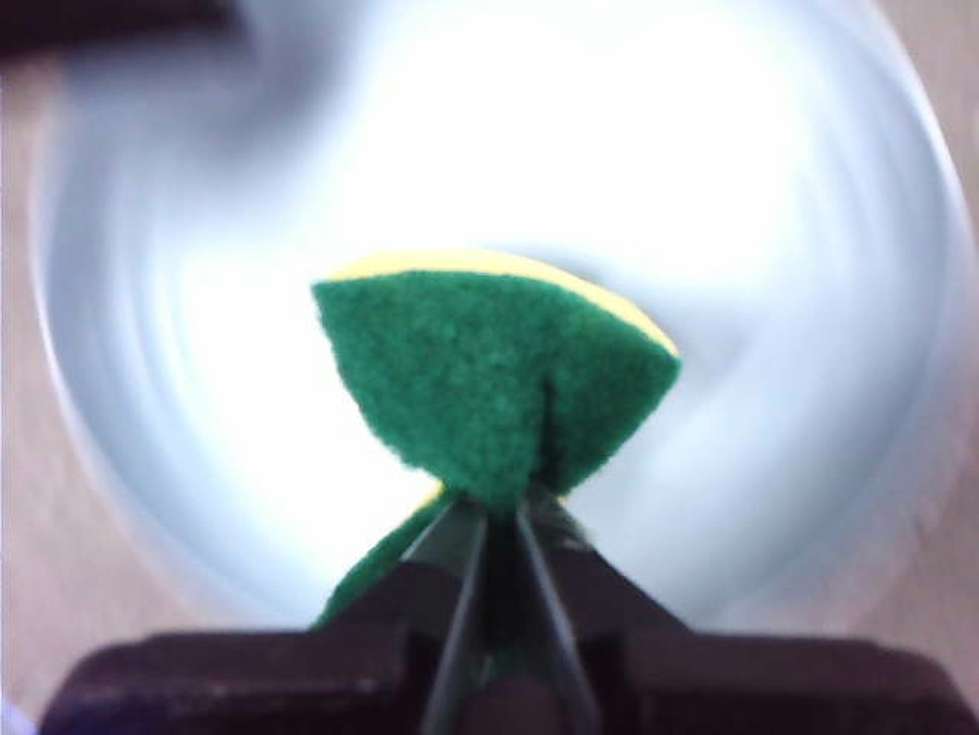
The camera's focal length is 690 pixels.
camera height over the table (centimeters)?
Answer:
25.6 cm
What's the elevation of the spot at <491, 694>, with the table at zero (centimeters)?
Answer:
18.0 cm
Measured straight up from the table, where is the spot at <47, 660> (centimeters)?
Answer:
0.0 cm
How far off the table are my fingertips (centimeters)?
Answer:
12.0 cm
